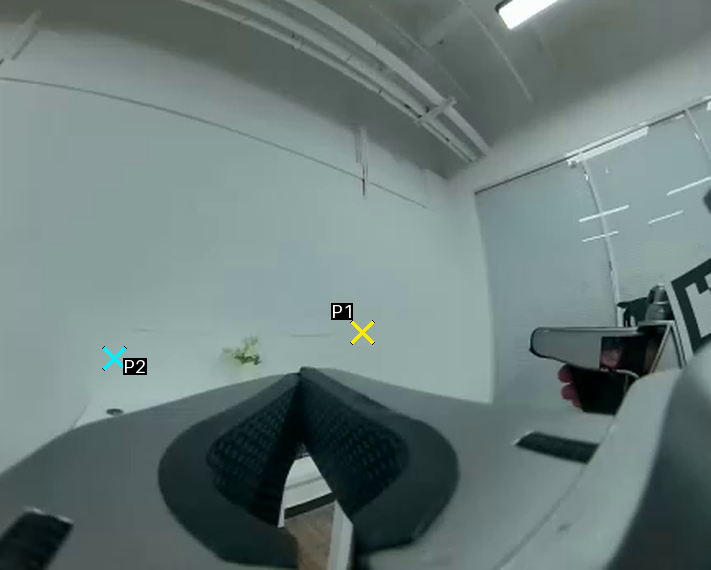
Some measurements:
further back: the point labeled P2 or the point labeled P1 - the point labeled P1
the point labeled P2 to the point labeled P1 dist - 4.5 feet
